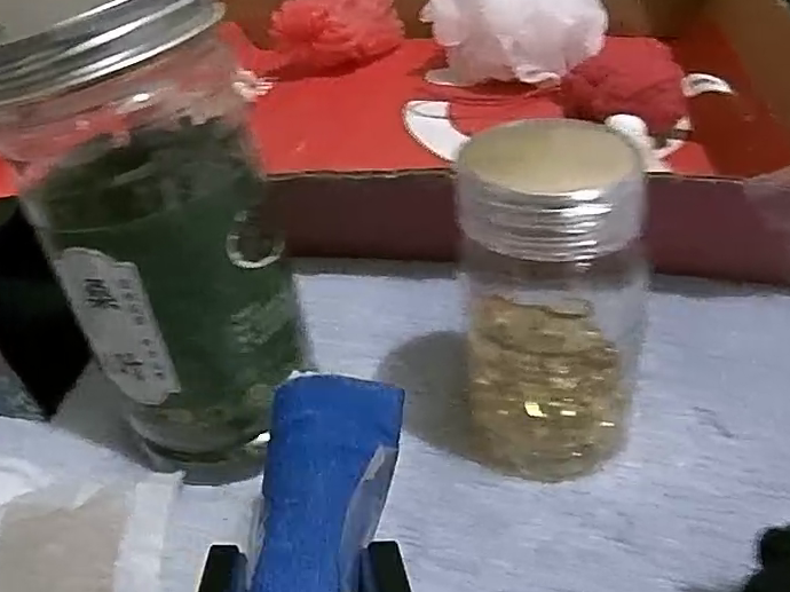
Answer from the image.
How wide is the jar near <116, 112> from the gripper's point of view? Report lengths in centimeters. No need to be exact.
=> 5 centimeters
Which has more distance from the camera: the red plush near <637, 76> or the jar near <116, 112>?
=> The red plush
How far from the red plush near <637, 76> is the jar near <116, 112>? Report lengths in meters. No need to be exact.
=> 0.23 meters
